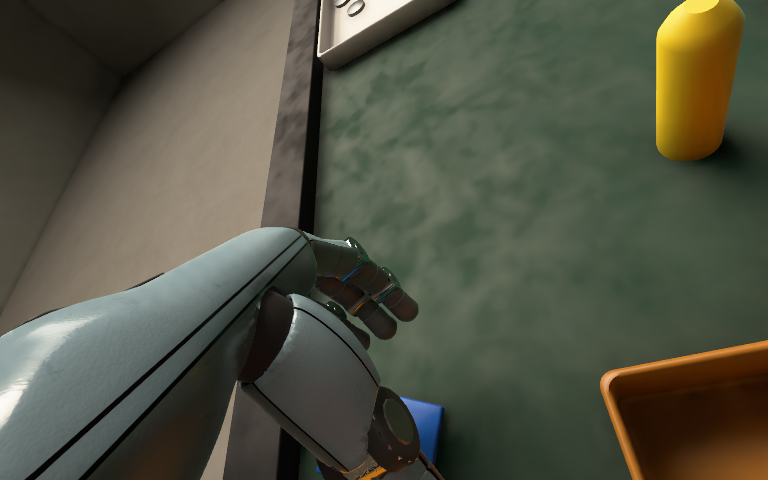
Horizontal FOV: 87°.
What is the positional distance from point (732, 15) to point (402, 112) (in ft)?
0.96

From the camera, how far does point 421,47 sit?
0.48m

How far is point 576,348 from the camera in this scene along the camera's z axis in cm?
24.9

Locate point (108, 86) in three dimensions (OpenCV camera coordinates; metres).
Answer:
(-3.188, -1.776, 4.674)

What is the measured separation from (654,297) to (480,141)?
192 mm

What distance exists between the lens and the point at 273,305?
0.345 feet

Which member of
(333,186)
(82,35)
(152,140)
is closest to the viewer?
(333,186)

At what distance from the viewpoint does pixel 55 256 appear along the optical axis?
3.19m

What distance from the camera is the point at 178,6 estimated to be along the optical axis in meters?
4.22

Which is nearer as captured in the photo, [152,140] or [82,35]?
[152,140]

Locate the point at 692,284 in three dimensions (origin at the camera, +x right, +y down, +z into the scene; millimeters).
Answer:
(179, 26, 234)

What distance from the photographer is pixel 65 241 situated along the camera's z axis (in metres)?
3.23

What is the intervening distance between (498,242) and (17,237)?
4484 mm

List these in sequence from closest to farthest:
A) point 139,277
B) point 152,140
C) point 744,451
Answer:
point 744,451
point 139,277
point 152,140

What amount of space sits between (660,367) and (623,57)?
10.54 inches

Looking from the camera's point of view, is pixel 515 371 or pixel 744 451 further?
pixel 515 371

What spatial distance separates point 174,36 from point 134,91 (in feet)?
2.54

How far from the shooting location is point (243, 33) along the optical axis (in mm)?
3417

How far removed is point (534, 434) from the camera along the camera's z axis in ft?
0.78

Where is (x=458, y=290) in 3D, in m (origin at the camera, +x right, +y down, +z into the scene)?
(0.057, 0.039, 0.308)

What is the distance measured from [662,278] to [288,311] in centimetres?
23.6

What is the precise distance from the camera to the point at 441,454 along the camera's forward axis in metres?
0.26

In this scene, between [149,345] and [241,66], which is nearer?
[149,345]
